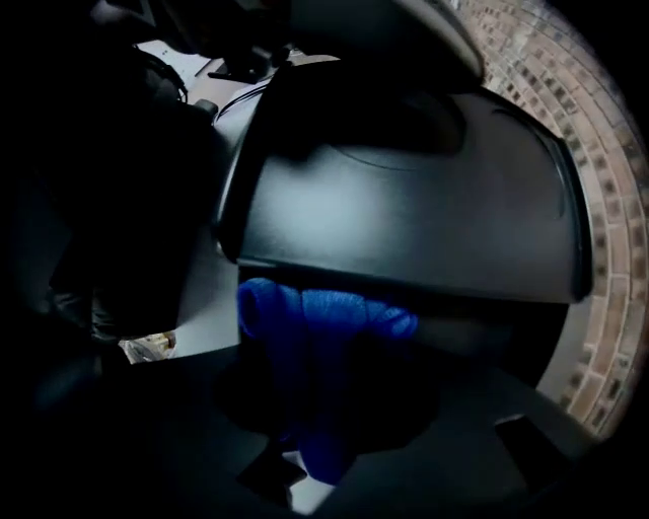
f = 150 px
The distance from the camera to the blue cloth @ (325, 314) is 91 mm.
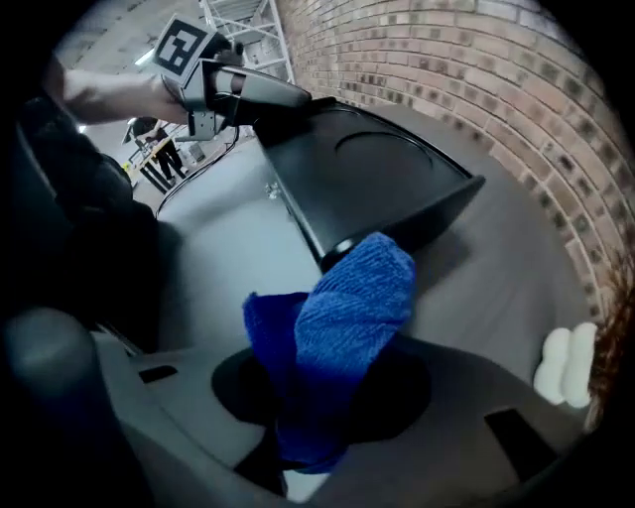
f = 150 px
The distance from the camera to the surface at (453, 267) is 139 mm.
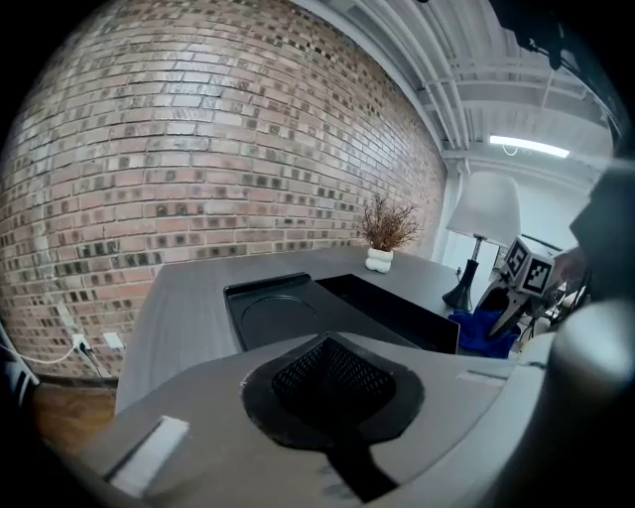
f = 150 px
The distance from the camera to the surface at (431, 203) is 2017 mm.
